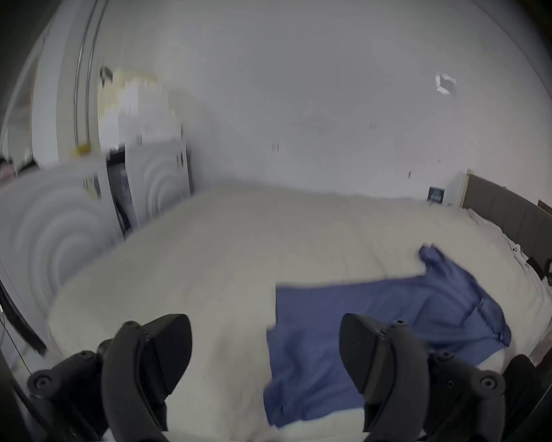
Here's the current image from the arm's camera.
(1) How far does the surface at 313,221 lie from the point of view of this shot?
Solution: 72.9 centimeters.
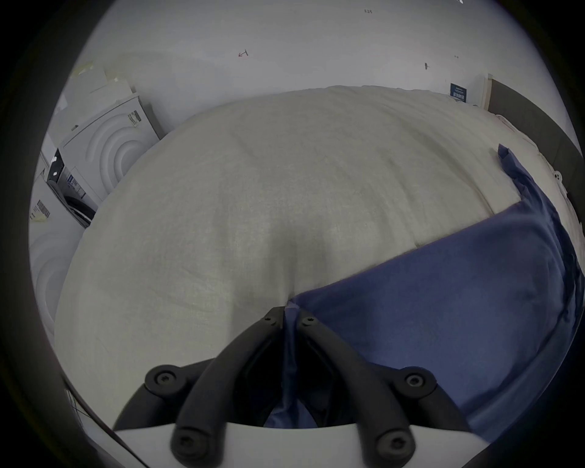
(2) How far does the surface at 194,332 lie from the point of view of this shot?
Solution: 9.8 centimeters.
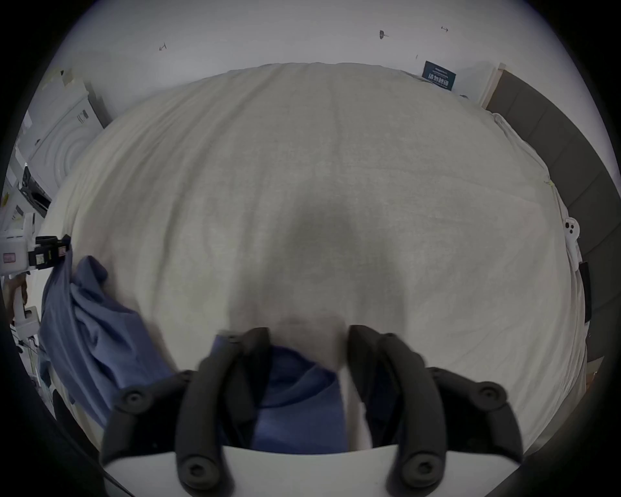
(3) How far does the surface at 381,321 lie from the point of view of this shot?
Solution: 10.6 centimeters.
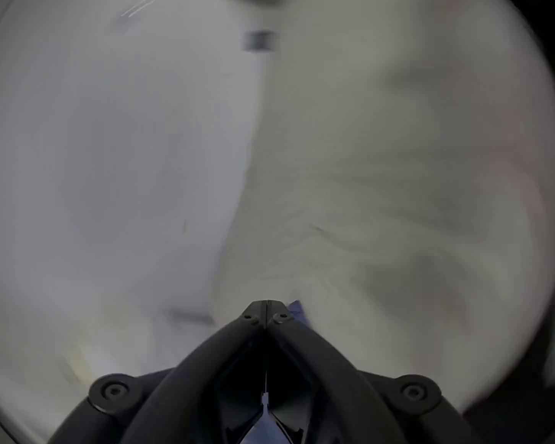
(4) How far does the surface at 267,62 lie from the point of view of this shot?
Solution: 109.9 centimeters.
